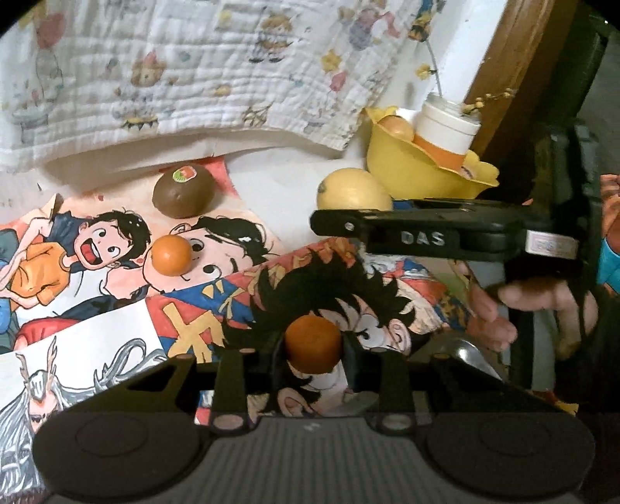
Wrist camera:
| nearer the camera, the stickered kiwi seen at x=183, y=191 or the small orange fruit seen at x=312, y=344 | the small orange fruit |
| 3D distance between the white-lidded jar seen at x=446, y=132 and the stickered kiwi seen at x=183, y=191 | 31.0 cm |
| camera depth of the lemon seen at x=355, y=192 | 19.7 cm |
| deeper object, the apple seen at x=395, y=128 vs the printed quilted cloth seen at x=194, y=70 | the apple |
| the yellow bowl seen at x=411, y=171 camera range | 32.4 cm |
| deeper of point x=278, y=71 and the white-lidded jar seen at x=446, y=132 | the white-lidded jar seen at x=446, y=132 |
